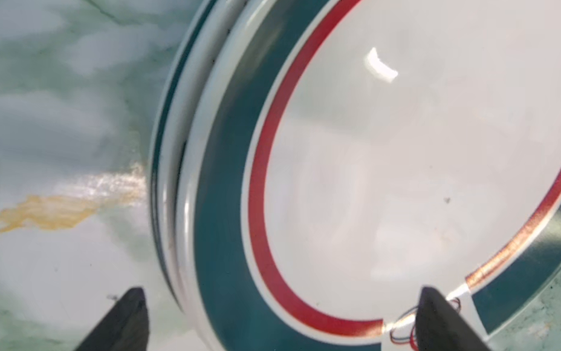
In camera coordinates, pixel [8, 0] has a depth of 9 cm.
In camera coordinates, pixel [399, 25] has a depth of 12 cm.
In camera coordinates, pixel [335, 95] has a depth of 12 cm.
